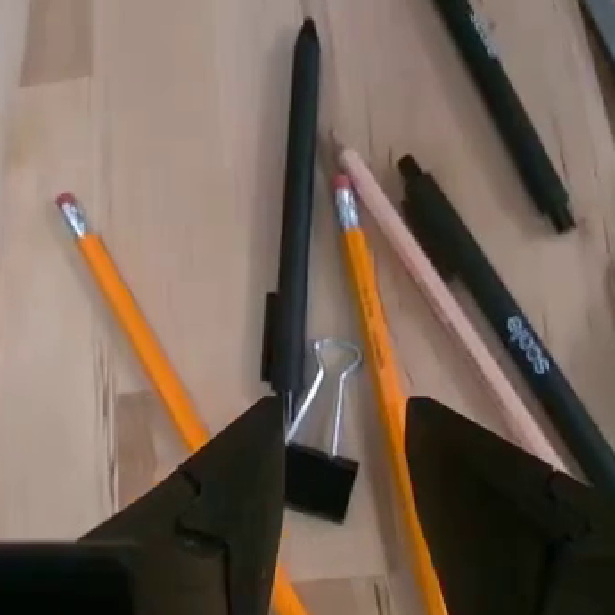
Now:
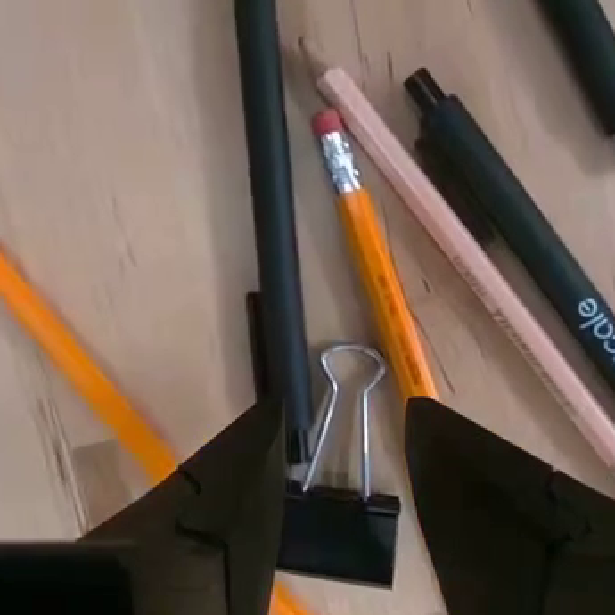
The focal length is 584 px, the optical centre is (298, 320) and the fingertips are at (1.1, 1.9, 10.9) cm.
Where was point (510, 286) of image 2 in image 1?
[461, 308]
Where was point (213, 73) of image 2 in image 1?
[269, 145]
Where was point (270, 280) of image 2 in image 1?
[285, 284]
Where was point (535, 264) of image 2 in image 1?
[480, 293]
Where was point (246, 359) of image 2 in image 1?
[259, 339]
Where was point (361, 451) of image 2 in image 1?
[334, 420]
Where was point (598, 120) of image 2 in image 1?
[533, 202]
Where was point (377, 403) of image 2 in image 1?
[351, 383]
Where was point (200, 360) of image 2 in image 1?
[226, 338]
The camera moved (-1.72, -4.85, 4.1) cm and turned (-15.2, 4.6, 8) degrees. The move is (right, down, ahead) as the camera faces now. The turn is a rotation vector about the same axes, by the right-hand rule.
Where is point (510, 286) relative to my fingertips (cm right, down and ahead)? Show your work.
Same point in image 1: (461, 308)
Lens distortion: small
Corrected for the turn = (461, 308) rotated by (15.2, -4.6, -8) degrees = (403, 130)
Parallax in y = 130 - 286 = -156 px
Pixels from centre = 130 - 320 = -190 px
Depth = (focal length * move down - pixels from centre * move ahead) / parallax = (584 * (-4.85) - (-190) * 4.1) / (-156) = (-2832.4 - (-779)) / (-156) = -2053.4 / (-156) = 13.2 cm
Right of the camera = (x - centre x) * depth / focal length = (510 - 298) * 13.2 / 584 = 4.8 cm
Down from the camera = (y - centre y) * depth / focal length = (286 - 320) * 13.2 / 584 = -0.8 cm
Offset = (right, down, depth) - fingertips = (4.8, -0.8, 13.2) - (1.1, 1.9, 10.9) = (3.7, -2.7, 2.3) cm
Between the fingers? no
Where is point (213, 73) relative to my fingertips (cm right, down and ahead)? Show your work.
Same point in image 1: (269, 145)
Lens distortion: small
Corrected for the turn = (269, 145) rotated by (15.2, -4.6, -8) degrees = (175, -35)
Parallax in y = -35 - 73 = -108 px
Pixels from centre = -35 - 320 = -355 px
Depth = (focal length * move down - pixels from centre * move ahead) / parallax = (584 * (-4.85) - (-355) * 4.1) / (-108) = (-2832.4 - (-1455.5)) / (-108) = -1376.9 / (-108) = 12.7 cm
Right of the camera = (x - centre x) * depth / focal length = (213 - 298) * 12.7 / 584 = -1.8 cm
Down from the camera = (y - centre y) * depth / focal length = (73 - 320) * 12.7 / 584 = -5.4 cm
Offset = (right, down, depth) - fingertips = (-1.8, -5.4, 12.7) - (1.1, 1.9, 10.9) = (-2.9, -7.3, 1.8) cm
Between the fingers? no
